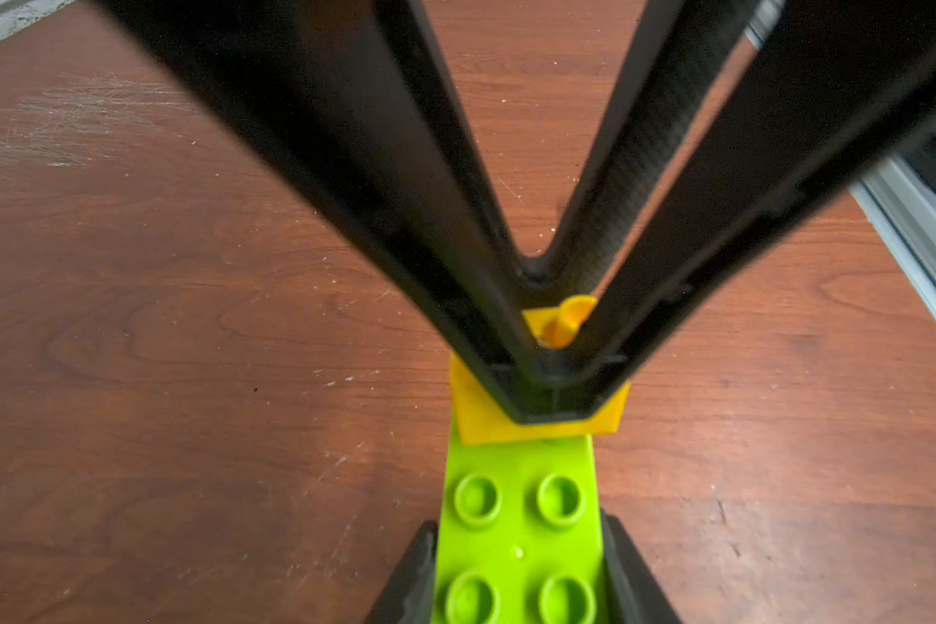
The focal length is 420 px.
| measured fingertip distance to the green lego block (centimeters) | 1.1 |
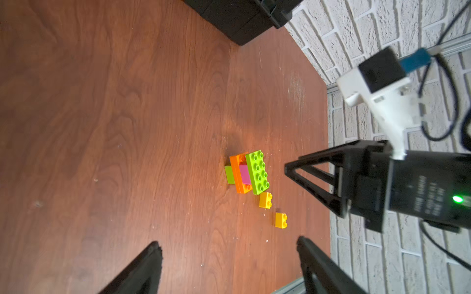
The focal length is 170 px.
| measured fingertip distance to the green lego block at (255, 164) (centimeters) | 18.3 |
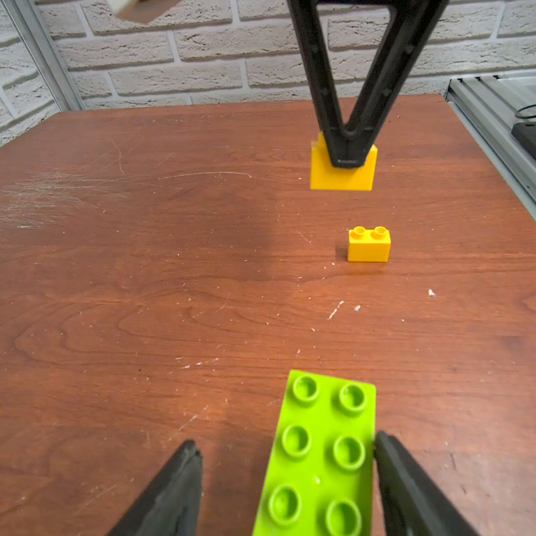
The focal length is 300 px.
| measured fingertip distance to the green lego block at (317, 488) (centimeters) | 1.3 |
